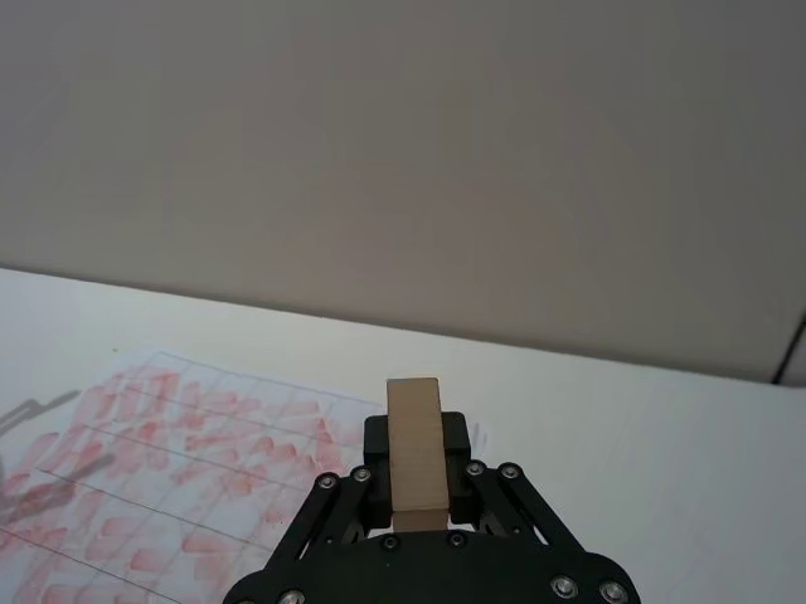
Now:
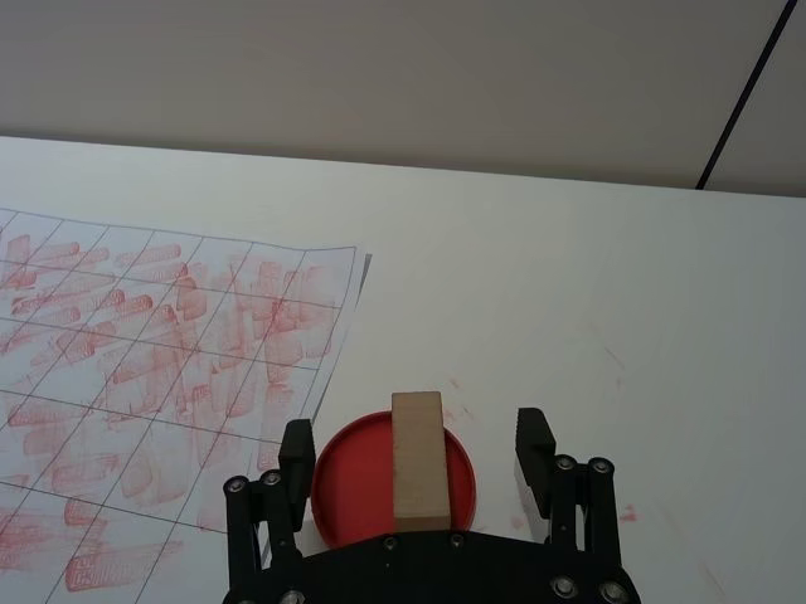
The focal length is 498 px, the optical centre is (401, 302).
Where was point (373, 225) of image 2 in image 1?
[480, 398]
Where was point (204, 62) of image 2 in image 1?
[347, 254]
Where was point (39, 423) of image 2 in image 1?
[206, 551]
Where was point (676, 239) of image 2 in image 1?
[757, 432]
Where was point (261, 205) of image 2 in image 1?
[384, 372]
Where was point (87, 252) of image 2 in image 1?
[243, 401]
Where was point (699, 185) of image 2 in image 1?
[775, 380]
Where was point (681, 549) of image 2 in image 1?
out of view
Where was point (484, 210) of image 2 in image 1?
[576, 391]
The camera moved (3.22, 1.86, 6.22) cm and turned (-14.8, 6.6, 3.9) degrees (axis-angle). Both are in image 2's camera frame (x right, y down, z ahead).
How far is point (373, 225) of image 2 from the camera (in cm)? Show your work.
In image 1: (480, 398)
Lens distortion: small
Without the rotation = (480, 398) rotated by (14.8, -6.6, -3.9) degrees = (423, 264)
Shift in x = 423 - 373 = 50 px
Pixels from centre = 423 - 401 = 22 px
Depth = (focal length * move right - pixels from centre * move ahead) / shift = (498 * 3.22 - 22 * 6.22) / 50 = (1603.56 - 136.84) / 50 = 1466.72 / 50 = 29.3 cm
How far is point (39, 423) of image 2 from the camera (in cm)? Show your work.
In image 1: (206, 551)
Lens distortion: small
Without the rotation = (206, 551) rotated by (14.8, -6.6, -3.9) degrees = (171, 427)
Shift in x = 171 - 39 = 132 px
Pixels from centre = 171 - 401 = -230 px
Depth = (focal length * move right - pixels from centre * move ahead) / shift = (498 * 3.22 - (-230) * 6.22) / 132 = (1603.56 - (-1430.6)) / 132 = 3034.16 / 132 = 23.0 cm
